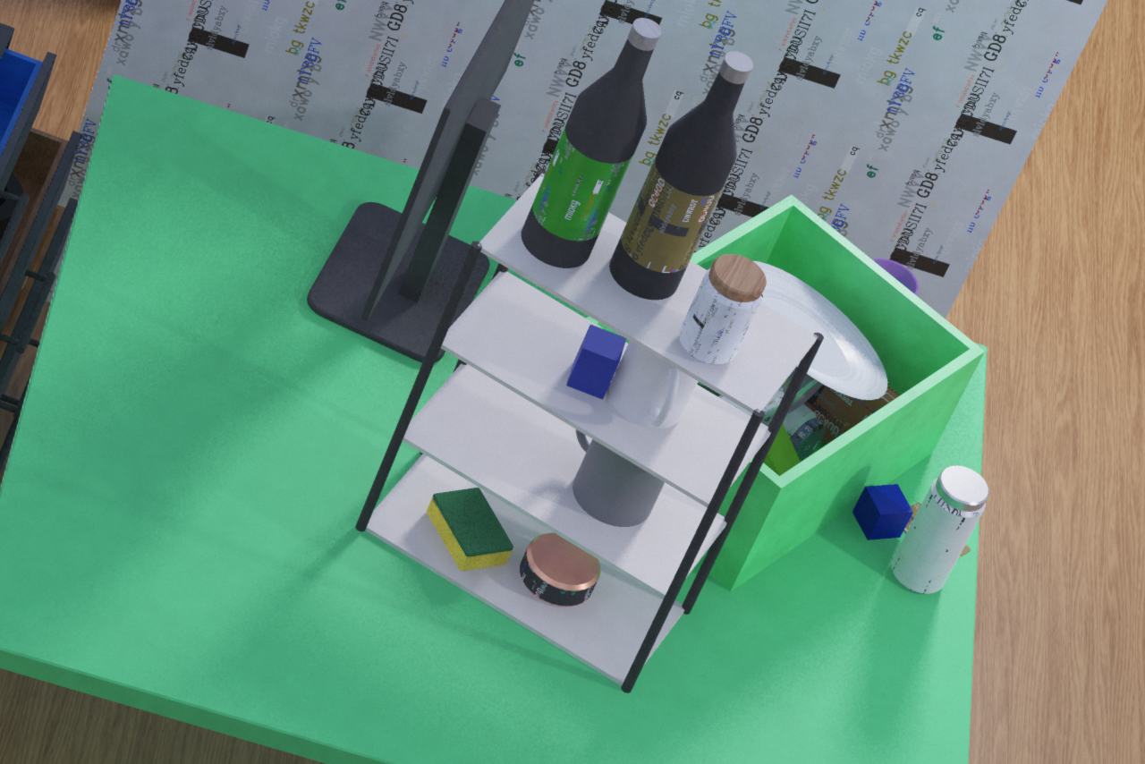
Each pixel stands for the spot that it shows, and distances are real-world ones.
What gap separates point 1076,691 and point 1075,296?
2.631 feet

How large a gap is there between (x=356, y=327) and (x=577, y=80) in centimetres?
62.2

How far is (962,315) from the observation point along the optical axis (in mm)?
6795

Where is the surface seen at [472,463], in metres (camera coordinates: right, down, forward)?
(-0.107, 0.088, 5.114)

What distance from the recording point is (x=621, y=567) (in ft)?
16.64

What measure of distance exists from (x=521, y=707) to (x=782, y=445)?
20.10 inches

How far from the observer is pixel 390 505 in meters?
5.24

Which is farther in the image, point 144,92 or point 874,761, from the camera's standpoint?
point 144,92

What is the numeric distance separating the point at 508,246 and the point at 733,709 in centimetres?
60.6

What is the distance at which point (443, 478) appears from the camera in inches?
208.47

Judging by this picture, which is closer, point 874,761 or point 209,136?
point 874,761

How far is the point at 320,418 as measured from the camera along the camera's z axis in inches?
209.05

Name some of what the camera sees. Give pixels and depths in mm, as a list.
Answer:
- jar (723, 309): 4848 mm

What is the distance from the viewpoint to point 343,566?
5.16 metres

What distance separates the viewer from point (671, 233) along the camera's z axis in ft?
16.03

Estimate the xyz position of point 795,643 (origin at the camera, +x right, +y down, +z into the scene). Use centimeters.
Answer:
(24.8, 29.0, 529.2)

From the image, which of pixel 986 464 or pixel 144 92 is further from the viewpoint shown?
pixel 986 464

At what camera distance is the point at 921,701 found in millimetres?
5290
